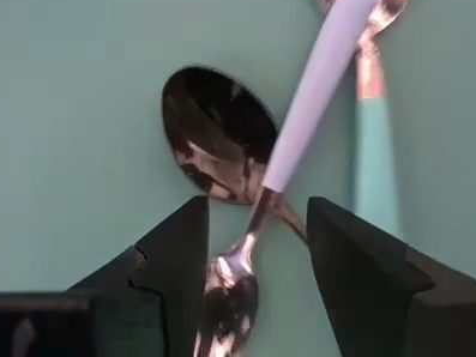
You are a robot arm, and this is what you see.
The dark metal spoon @ (x=216, y=118) is approximately 4.0 centimetres in width.
The distance from the camera to the dark metal spoon @ (x=216, y=118) is 13.8 centimetres.
